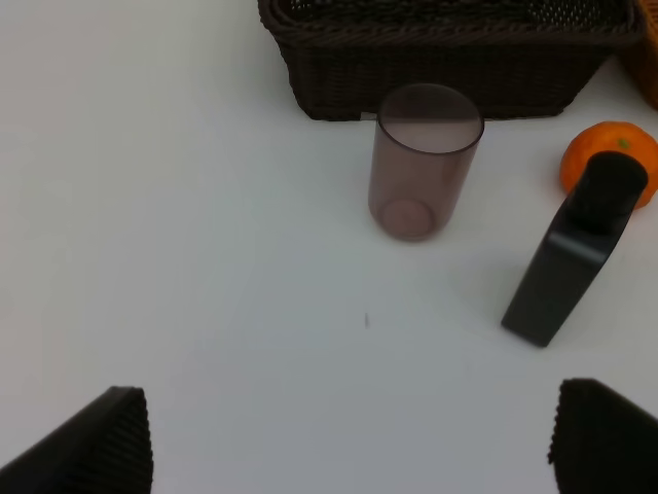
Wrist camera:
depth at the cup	385 mm
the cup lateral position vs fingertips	Right by 53 mm
